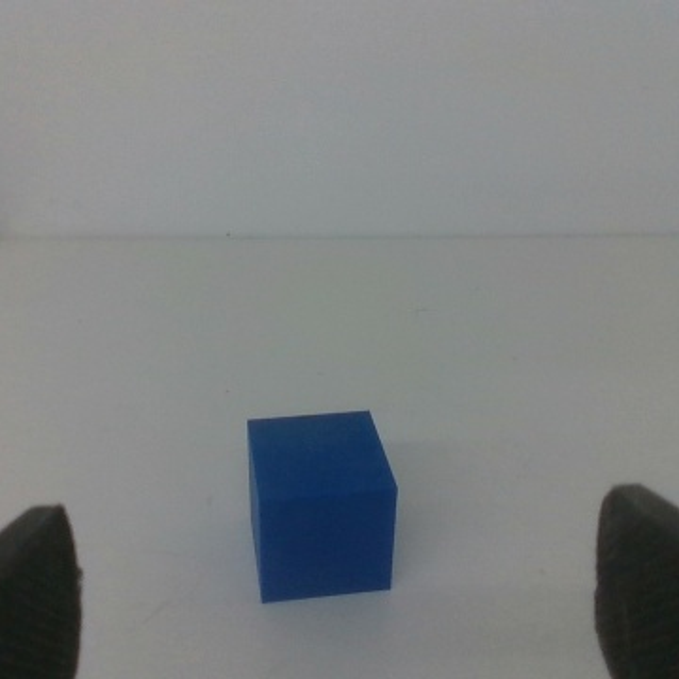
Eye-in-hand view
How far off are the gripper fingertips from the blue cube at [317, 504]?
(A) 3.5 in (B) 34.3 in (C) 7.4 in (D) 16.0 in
(C) 7.4 in

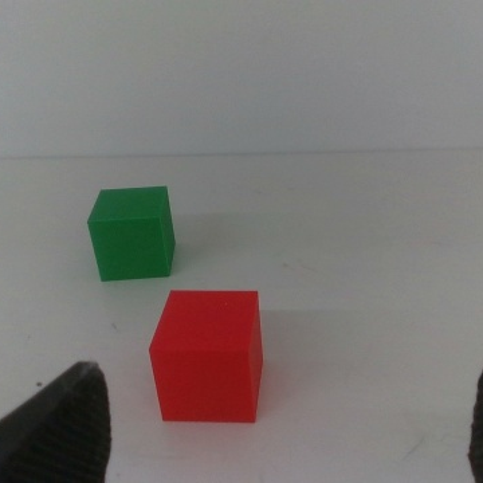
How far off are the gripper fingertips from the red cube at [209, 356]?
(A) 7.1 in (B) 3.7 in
(A) 7.1 in

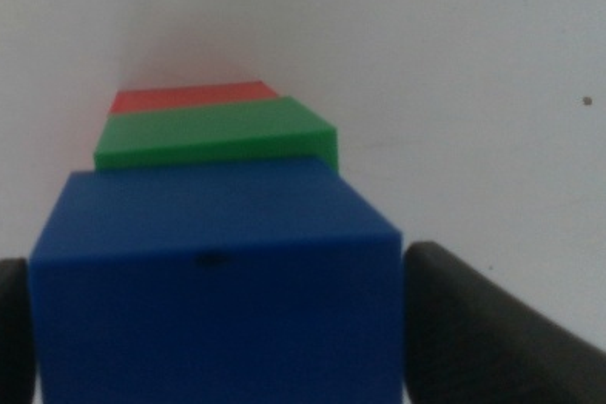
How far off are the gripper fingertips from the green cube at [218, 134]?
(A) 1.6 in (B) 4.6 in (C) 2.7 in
(C) 2.7 in

